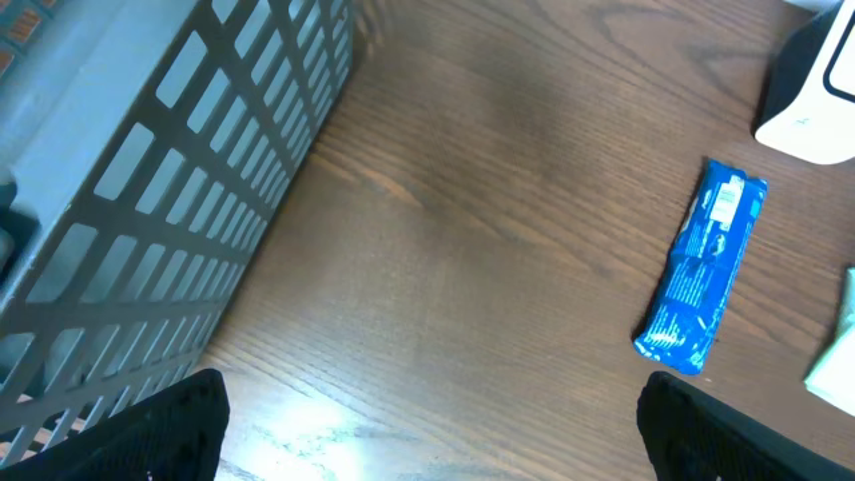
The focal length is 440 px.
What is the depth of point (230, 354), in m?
0.352
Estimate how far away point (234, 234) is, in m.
0.262
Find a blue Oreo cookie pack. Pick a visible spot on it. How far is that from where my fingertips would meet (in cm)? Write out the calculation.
Where the fingertips would meet: at (426, 395), depth ≈ 9.5 cm
Blue Oreo cookie pack: at (704, 258), depth ≈ 37.1 cm
Forward = object depth − fingertip depth = 37.1 − 9.5 = 27.6 cm
Right of the fingertips ≈ 23.7 cm
Down from the fingertips ≈ -1.9 cm
Straight-line distance = √(forward² + right² + down²) = √(27.6² + 23.7² + (-1.9)²) = 36.4 cm
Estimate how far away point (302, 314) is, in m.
0.362
